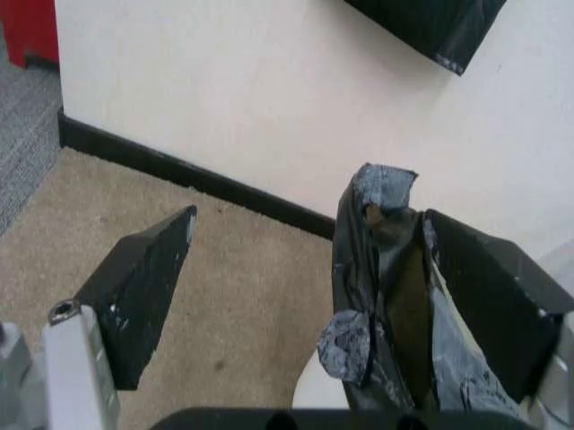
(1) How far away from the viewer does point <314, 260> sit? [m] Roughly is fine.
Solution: Point <314, 260> lies at roughly 0.74 m from the camera.
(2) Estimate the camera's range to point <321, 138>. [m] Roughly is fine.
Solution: Looking through the camera, point <321, 138> is about 0.64 m away.
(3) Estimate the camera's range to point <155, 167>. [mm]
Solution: The camera sees point <155, 167> at a depth of 654 mm.
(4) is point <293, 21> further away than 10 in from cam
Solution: Yes.
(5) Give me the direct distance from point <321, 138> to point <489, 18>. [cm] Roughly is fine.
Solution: Straight-line distance, point <321, 138> to point <489, 18>: 33 cm.
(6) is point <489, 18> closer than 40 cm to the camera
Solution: No.
